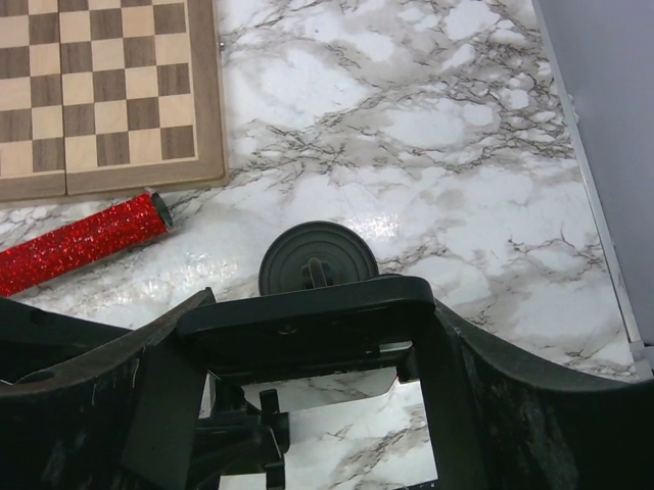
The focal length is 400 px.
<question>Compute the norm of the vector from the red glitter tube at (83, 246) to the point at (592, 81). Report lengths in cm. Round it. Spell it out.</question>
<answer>fifty-two centimetres</answer>
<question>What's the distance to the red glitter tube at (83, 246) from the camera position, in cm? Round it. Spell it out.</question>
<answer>thirty-five centimetres</answer>
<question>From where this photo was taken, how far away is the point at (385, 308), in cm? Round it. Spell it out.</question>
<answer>eleven centimetres</answer>
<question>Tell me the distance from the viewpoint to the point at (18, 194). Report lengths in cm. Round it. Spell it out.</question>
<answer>thirty-six centimetres</answer>
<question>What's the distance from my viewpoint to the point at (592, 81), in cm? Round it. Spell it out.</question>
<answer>forty-one centimetres</answer>
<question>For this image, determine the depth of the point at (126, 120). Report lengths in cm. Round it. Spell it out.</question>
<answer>thirty-seven centimetres</answer>
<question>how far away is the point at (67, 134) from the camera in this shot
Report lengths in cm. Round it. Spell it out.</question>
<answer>thirty-seven centimetres</answer>
